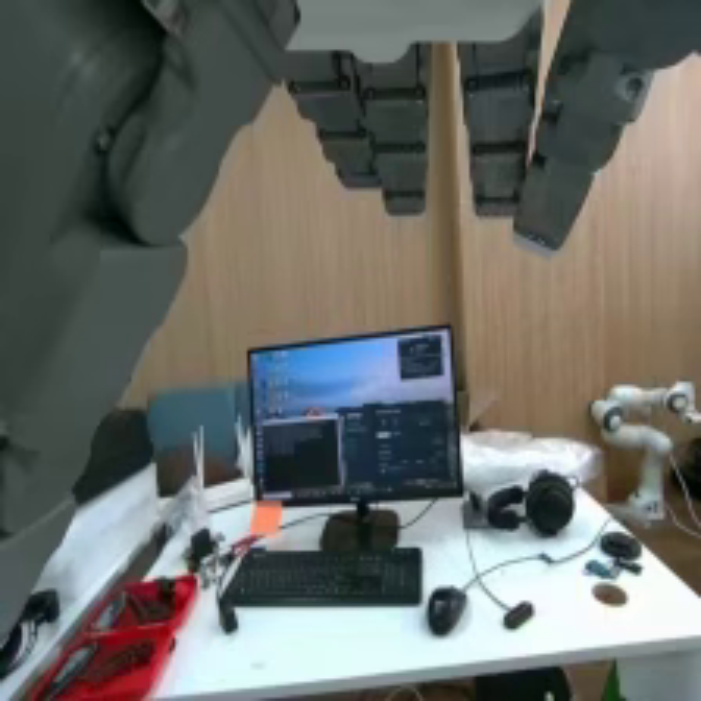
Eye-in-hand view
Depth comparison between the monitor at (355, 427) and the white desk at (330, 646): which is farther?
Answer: monitor
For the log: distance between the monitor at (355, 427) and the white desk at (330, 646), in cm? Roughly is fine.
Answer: 41
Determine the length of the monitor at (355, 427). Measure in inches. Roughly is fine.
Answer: 21
